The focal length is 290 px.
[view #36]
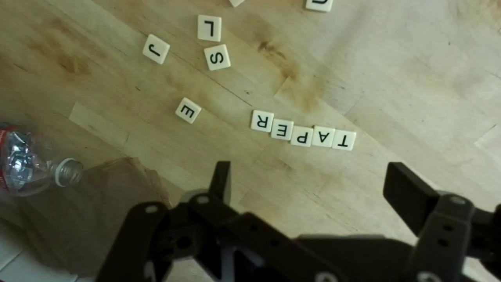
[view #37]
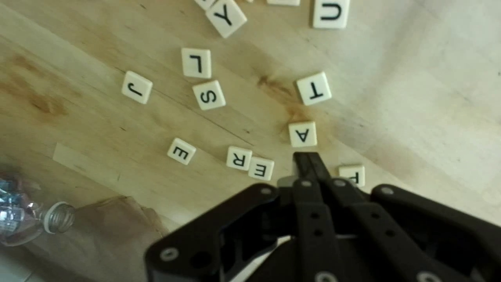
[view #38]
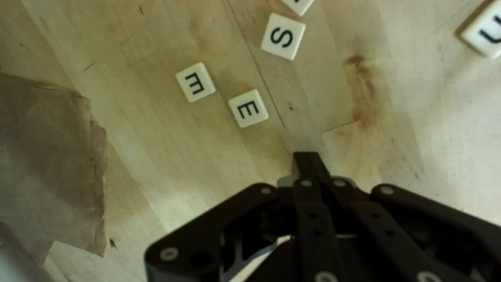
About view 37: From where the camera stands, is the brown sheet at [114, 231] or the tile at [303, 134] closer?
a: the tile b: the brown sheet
a

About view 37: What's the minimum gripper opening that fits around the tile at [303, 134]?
0.8 inches.

